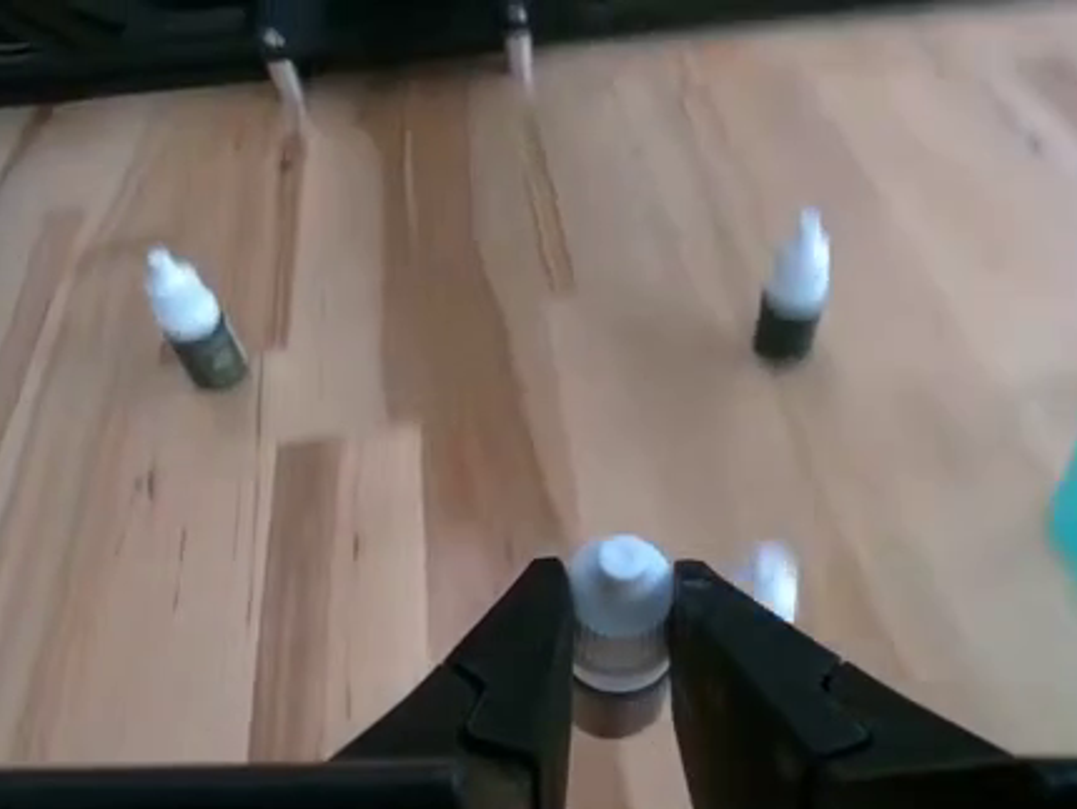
Relative to the camera, the bottle near (191, 321) sits at a depth of twenty-four centimetres.
In the real scene, the bottle near (191, 321) and the white cap near (619, 572) are separated by nineteen centimetres, point to point.
The longest measurement of the bottle near (191, 321) is around five centimetres.
The true width of the bottle near (191, 321) is two centimetres.
The white cap near (619, 572) lies at roughly ten centimetres from the camera.
